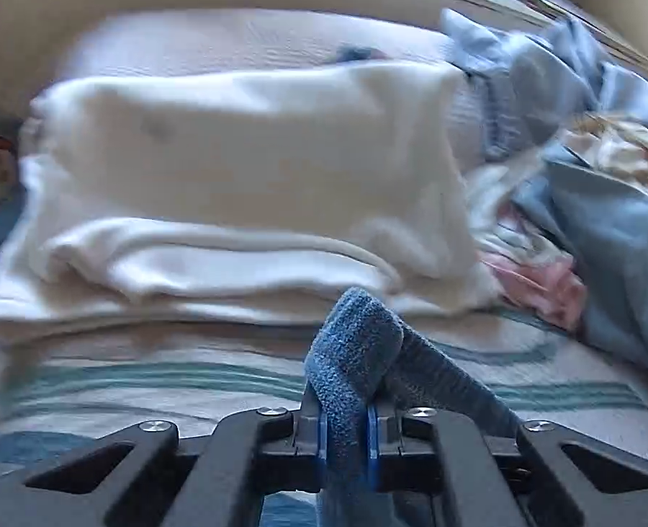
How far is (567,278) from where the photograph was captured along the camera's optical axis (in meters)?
0.389

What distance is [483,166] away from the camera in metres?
0.467

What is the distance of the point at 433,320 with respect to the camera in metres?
0.359

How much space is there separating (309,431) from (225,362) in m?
0.184

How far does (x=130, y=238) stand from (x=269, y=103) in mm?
135

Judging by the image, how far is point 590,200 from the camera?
1.299ft

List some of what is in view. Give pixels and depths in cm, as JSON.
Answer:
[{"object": "folded cream garment", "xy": [245, 182], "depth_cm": 34.7}, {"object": "dark blue garment", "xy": [360, 348], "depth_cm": 13.4}]

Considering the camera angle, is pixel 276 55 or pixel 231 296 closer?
pixel 231 296

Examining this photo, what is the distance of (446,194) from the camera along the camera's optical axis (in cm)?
36.3

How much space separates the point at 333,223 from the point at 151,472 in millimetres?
290

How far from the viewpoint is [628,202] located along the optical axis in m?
0.394

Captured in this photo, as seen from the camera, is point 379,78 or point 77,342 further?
point 379,78

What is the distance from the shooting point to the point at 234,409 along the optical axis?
263mm

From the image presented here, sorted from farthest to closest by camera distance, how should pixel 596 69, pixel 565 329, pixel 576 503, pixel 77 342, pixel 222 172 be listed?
1. pixel 596 69
2. pixel 565 329
3. pixel 222 172
4. pixel 77 342
5. pixel 576 503

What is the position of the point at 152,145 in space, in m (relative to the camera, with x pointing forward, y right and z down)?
(0.332, -0.112, -0.076)

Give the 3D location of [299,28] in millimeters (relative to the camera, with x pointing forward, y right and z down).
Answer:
(509, -27, -237)

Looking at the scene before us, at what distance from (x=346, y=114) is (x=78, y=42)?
0.347 metres

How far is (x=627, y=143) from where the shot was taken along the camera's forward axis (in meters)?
0.452
